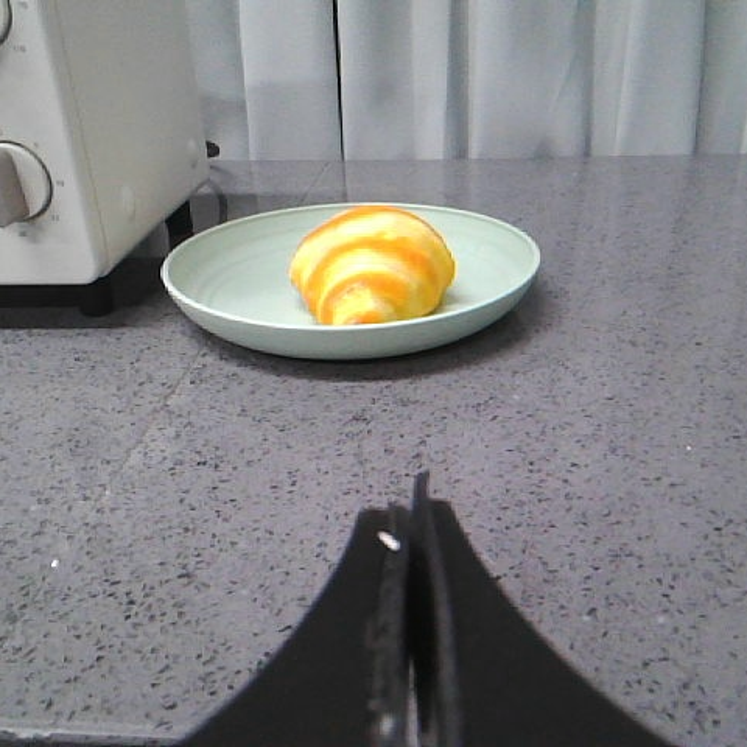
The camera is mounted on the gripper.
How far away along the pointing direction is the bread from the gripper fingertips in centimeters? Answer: 25.0
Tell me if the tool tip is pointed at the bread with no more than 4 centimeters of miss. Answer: yes
